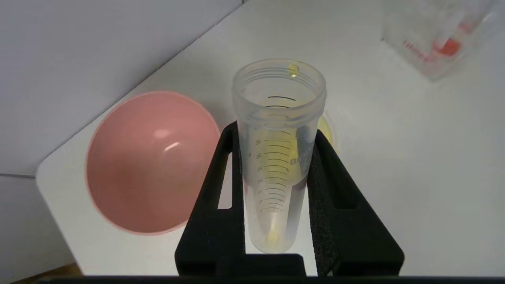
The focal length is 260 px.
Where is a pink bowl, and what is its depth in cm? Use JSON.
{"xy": [153, 144], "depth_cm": 32.7}
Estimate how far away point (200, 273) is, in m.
0.066
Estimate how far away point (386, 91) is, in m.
0.332
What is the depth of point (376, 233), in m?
0.069
